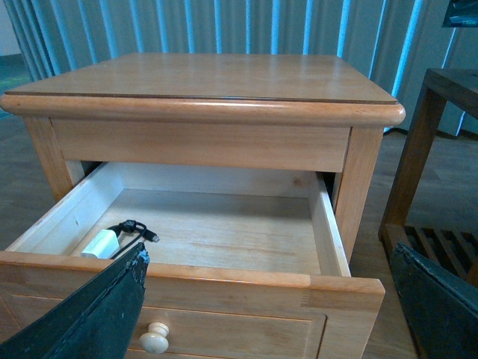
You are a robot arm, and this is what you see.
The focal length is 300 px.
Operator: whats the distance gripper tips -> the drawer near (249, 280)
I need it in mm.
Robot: 141 mm
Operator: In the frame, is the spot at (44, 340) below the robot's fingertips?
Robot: yes
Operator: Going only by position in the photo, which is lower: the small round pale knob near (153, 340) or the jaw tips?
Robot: the small round pale knob near (153, 340)
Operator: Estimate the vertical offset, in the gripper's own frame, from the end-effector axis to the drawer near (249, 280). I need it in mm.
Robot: down: 111 mm
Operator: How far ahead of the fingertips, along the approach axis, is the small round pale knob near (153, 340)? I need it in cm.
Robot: 7.5 cm
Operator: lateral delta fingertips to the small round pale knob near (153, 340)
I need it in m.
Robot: left: 0.082 m
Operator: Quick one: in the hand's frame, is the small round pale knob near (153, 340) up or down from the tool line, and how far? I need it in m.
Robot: down: 0.173 m
